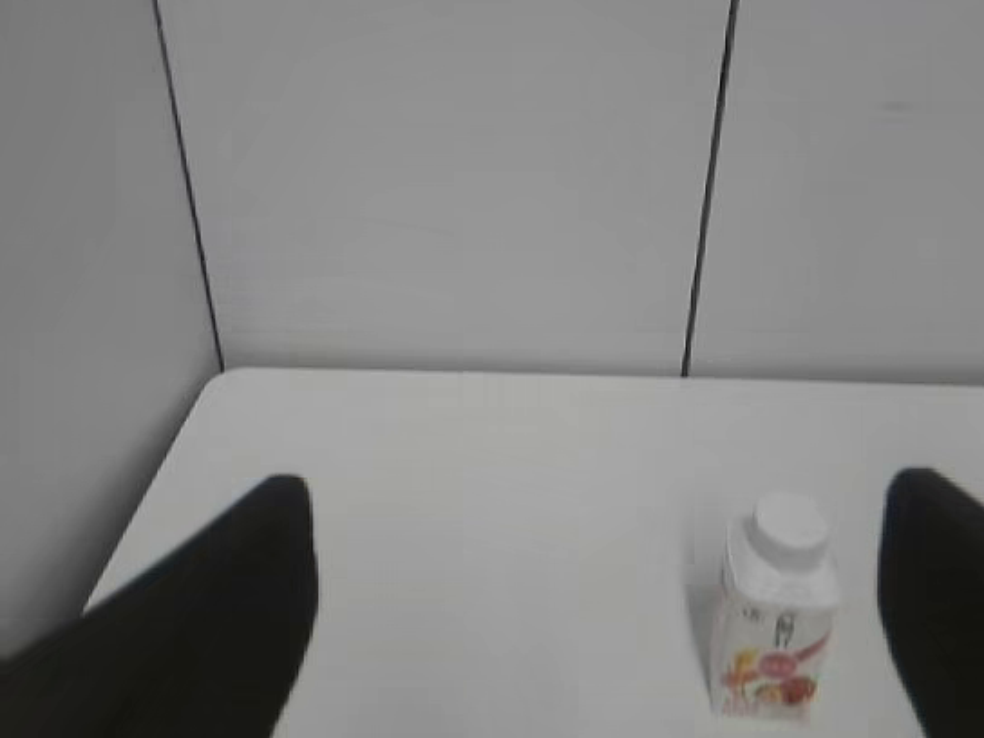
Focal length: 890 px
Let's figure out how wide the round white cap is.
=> Around 4.0 cm
